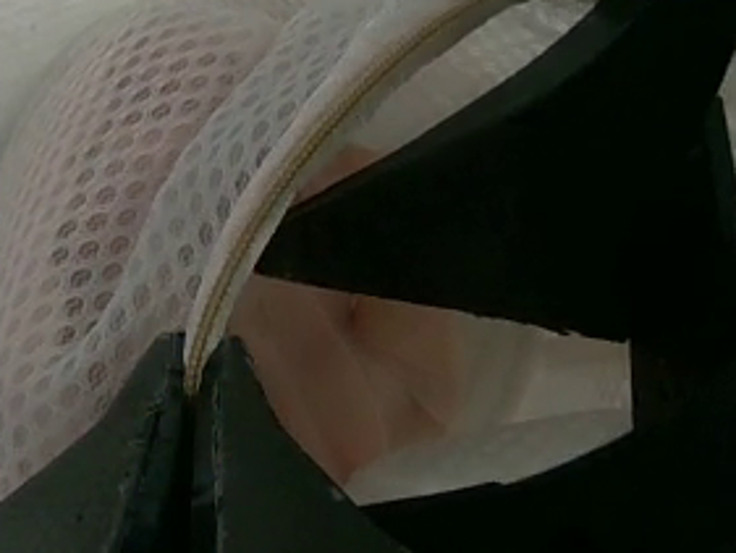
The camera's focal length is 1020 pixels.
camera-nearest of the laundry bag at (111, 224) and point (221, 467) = point (221, 467)
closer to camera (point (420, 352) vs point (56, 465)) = point (56, 465)
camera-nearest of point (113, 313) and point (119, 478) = point (119, 478)
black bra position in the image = Black bra not visible
